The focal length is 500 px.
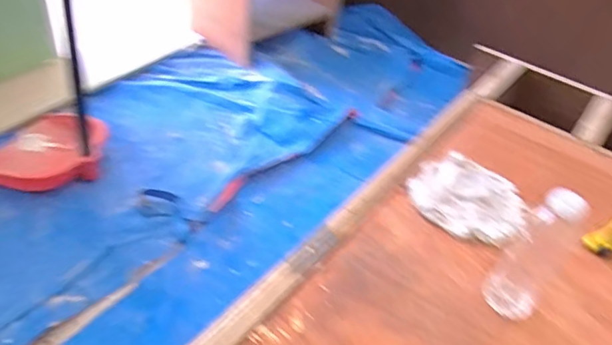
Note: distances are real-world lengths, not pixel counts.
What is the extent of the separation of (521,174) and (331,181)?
515mm

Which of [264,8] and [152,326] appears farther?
[264,8]

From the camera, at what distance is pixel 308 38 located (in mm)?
1712

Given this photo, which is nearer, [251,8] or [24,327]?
[24,327]

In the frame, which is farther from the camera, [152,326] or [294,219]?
[294,219]

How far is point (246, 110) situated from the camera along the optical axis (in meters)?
1.413

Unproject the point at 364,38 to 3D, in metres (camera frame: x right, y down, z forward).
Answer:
(0.218, -0.493, 1.842)

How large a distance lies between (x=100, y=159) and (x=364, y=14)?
3.587 feet

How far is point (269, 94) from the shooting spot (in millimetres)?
1445

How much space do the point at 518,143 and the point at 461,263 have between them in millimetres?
334

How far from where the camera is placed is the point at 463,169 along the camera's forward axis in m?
0.782

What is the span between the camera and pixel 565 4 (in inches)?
65.48

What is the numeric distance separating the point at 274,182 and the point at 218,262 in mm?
273

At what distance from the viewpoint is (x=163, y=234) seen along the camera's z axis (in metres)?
1.068

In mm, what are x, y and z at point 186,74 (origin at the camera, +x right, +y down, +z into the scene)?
(-369, -301, 1540)

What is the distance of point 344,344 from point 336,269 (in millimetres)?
104

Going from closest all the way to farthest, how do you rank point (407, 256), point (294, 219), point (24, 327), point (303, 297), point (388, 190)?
1. point (303, 297)
2. point (407, 256)
3. point (388, 190)
4. point (24, 327)
5. point (294, 219)

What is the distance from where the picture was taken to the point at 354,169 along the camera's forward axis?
4.270 ft

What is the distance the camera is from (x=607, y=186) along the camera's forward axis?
82.6 centimetres

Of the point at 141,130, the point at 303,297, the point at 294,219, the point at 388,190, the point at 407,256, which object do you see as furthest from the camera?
the point at 141,130

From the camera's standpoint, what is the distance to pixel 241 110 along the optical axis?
1415 millimetres

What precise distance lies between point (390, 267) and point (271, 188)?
2.011ft

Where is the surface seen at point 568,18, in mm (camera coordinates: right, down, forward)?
(886, -517, 1682)
